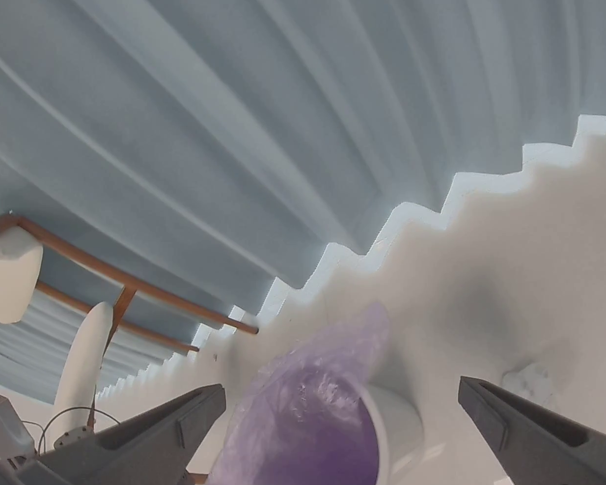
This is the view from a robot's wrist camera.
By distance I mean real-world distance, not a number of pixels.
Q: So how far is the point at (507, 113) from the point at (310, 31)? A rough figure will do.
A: Around 39 centimeters.
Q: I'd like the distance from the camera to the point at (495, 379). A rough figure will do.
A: The point at (495, 379) sits about 32 centimeters away.
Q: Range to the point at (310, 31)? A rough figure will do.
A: 33 centimeters.
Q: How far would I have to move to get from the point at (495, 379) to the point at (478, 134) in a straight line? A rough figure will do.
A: Approximately 49 centimeters.
